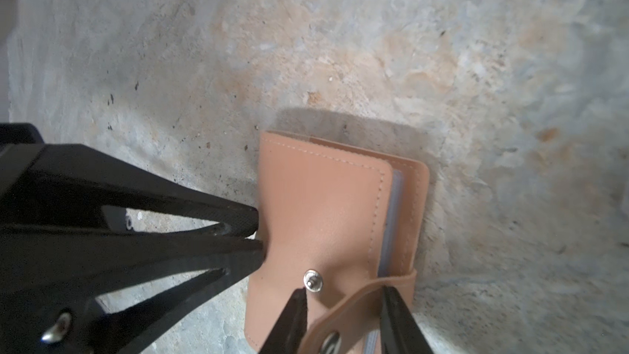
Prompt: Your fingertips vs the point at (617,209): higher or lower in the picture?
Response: Lower

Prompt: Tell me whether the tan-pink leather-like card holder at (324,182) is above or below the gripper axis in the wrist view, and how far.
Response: Up by 0.028 m

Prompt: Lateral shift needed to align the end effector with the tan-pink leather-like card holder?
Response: Left by 0.010 m

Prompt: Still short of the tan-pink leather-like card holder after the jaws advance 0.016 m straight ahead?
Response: Yes

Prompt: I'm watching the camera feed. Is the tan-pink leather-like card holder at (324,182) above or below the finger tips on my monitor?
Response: Above

